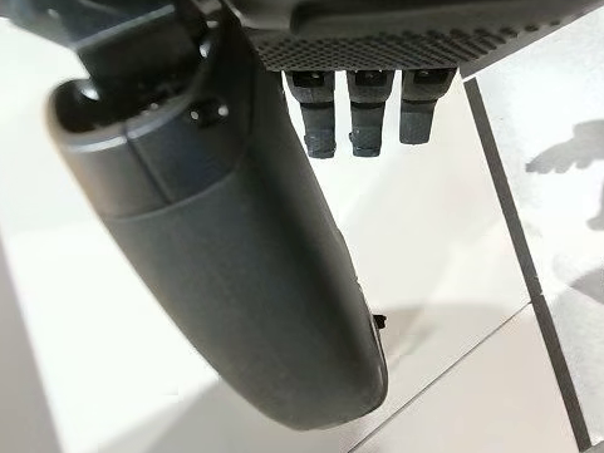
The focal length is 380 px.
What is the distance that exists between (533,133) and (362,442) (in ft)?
2.244

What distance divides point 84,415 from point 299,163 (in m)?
0.288

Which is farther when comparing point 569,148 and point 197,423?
point 569,148

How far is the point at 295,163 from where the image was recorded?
6.4 centimetres

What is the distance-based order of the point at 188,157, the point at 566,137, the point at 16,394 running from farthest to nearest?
the point at 566,137 > the point at 16,394 > the point at 188,157

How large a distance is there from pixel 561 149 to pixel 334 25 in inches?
32.79

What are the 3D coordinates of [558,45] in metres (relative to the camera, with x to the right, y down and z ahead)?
(0.492, -0.349, 0.701)

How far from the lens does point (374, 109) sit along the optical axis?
0.166 metres

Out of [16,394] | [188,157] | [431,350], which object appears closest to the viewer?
[188,157]

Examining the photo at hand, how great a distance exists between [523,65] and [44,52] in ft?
2.652

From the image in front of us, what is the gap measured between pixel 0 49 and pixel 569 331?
95.2 cm

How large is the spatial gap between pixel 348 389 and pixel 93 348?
10.30 inches

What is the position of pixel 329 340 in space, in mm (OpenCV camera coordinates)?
(6, 22, 76)

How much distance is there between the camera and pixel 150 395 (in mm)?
303

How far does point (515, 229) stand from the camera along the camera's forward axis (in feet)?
2.557

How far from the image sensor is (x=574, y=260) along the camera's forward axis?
72.2cm

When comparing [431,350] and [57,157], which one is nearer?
[57,157]

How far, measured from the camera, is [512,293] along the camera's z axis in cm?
68.4

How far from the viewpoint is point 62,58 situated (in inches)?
13.15

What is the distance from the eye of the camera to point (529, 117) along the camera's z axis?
75.9 cm

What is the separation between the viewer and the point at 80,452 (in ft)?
0.878

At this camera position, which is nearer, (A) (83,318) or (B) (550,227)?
(A) (83,318)

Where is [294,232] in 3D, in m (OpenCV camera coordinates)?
(-0.001, 0.001, 0.064)
